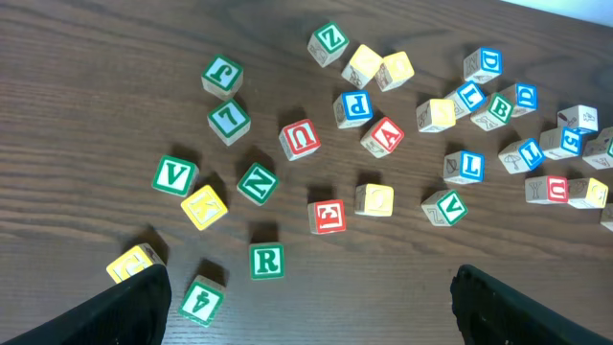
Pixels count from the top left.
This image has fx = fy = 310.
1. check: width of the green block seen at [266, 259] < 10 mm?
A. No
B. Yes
A.
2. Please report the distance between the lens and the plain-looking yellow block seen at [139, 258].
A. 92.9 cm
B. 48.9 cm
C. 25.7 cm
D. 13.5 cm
C.
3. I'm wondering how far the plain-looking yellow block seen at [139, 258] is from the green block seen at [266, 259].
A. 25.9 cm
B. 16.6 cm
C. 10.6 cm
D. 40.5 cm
C.
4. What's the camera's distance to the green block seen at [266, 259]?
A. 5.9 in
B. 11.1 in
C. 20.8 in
B.
